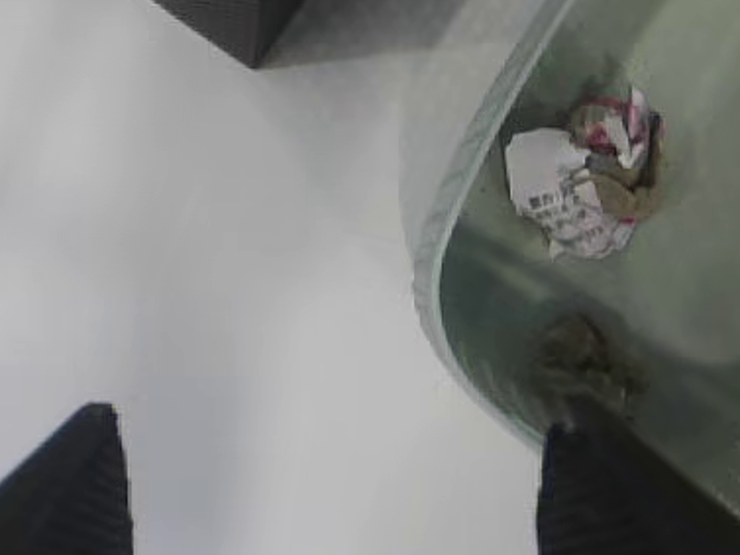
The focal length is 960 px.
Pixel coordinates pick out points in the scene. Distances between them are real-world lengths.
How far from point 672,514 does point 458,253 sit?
22.3 cm

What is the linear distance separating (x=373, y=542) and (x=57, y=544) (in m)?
0.23

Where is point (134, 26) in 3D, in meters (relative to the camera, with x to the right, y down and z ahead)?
(-0.075, -0.080, 0.303)

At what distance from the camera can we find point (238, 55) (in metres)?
0.30

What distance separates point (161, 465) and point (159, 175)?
0.302ft

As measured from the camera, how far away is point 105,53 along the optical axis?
30.2 centimetres

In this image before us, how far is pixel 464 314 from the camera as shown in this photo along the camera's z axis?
0.31 metres

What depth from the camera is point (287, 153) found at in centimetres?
31.0

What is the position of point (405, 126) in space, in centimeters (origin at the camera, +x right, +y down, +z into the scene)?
(1.2, -5.0, 31.5)

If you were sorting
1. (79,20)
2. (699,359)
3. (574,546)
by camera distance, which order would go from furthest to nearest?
(699,359)
(79,20)
(574,546)

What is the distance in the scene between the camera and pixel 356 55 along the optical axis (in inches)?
12.29

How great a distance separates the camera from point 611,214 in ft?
1.00

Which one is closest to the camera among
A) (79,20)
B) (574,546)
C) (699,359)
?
(574,546)

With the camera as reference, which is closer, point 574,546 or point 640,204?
point 574,546

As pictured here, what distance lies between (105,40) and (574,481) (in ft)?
0.80

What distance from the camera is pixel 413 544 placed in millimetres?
317

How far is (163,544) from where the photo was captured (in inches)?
12.09

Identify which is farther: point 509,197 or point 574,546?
point 509,197

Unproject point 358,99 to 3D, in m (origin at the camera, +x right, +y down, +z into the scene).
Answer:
(-0.004, -0.059, 0.312)

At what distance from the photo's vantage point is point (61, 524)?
9.2 cm

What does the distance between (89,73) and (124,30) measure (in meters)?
0.02

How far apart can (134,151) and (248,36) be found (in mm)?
62
